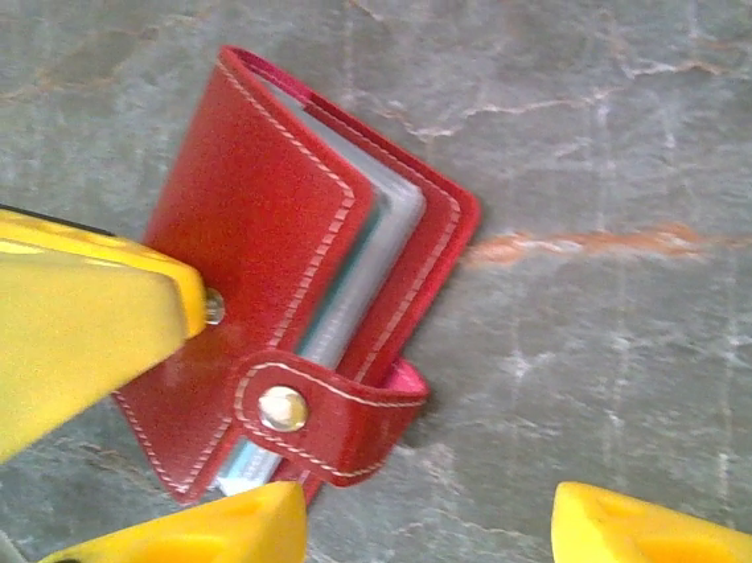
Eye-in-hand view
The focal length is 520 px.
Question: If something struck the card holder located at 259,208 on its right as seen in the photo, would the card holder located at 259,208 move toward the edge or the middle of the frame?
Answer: the edge

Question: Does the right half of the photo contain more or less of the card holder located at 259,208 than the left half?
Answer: less

